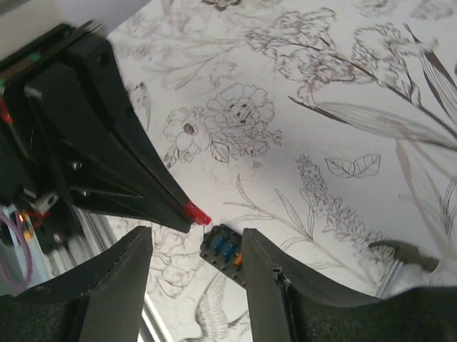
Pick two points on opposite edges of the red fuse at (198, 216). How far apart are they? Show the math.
Actual span ≈ 2.1 cm
Edges: (183, 204), (208, 224)
Span in pixels = √((208 − 183)² + (224 − 204)²) = 32 px
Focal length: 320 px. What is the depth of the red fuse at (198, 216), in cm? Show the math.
Depth = focal length × actual span ÷ span in pixels = 320 × 2.1 ÷ 32 = 21.0 cm
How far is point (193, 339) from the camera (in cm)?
39.2
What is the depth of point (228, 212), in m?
0.439
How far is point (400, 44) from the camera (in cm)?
45.3
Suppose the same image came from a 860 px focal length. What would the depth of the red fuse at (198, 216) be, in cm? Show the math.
Depth = focal length × actual span ÷ span in pixels = 860 × 2.1 ÷ 32 = 56.4 cm
